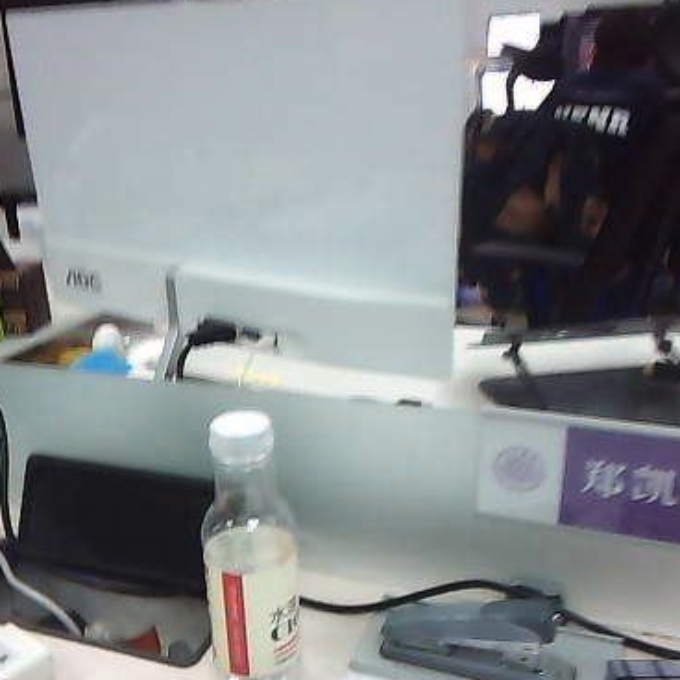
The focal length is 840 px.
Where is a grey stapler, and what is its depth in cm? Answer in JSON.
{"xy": [485, 642], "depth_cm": 58.4}
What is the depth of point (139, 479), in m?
0.747
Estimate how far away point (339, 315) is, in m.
0.773
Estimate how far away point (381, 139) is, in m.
0.701
